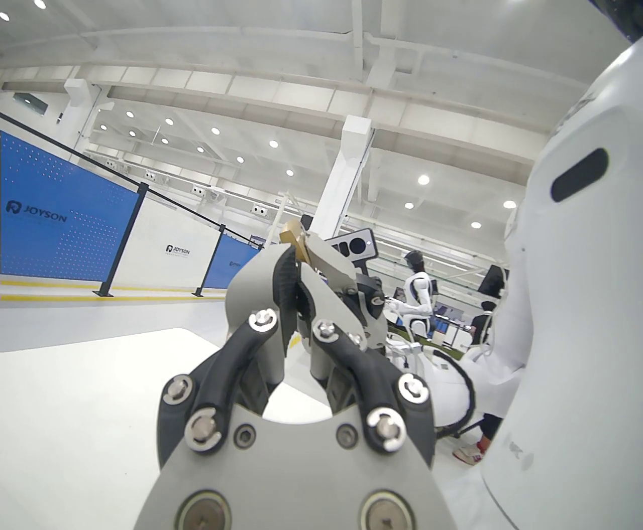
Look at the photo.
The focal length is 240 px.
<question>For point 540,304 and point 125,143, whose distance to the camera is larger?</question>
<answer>point 125,143</answer>
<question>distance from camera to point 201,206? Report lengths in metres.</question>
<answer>about 7.45 meters</answer>
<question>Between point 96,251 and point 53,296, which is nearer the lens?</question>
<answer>point 53,296</answer>
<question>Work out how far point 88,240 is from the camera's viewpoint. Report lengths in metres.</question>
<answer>about 1.95 meters</answer>
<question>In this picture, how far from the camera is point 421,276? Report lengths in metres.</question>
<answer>about 2.43 meters</answer>
